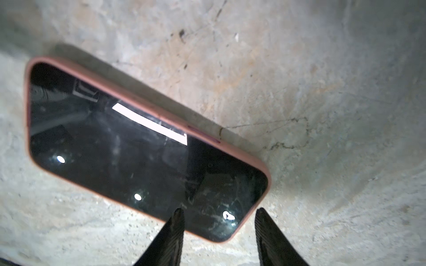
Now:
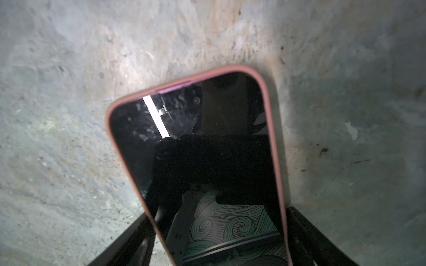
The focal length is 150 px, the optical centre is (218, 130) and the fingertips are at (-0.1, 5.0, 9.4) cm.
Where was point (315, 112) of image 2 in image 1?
[142, 12]
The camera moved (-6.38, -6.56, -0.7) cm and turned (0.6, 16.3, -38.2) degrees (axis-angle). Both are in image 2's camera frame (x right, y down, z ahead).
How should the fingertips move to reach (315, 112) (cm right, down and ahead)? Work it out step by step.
Match in image 1: (142, 12)
Lens distortion: small
Corrected for the turn = (142, 12) rotated by (-0.6, -16.3, 38.2) degrees = (191, -37)
Parallax in y = -37 - 112 = -149 px
Pixels from centre = -37 - 130 = -167 px
Depth = (focal length · move down - pixels from centre · move ahead) / parallax = (150 · (-6.56) - (-167) · (-0.7)) / (-149) = (-984 - 116.9) / (-149) = -1100.9 / (-149) = 7.4 cm
Right of the camera = (x - centre x) · depth / focal length = (315 - 218) · 7.4 / 150 = 4.8 cm
Down from the camera = (y - centre y) · depth / focal length = (112 - 130) · 7.4 / 150 = -0.9 cm
From the fingertips = (right, down, depth) - fingertips = (4.8, -0.9, 7.4) - (-0.1, 5.0, 9.4) = (4.9, -5.9, -2.0) cm
If I closed now, would that point be between the fingertips? no
